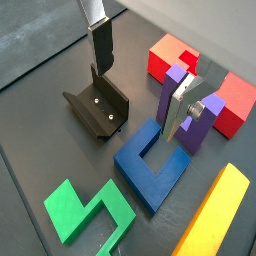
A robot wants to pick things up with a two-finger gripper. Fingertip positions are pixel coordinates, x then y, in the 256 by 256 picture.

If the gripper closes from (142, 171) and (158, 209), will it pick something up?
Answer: No

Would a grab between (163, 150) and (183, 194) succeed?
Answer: Yes

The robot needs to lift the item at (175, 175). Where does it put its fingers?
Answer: [[153, 164], [177, 203]]

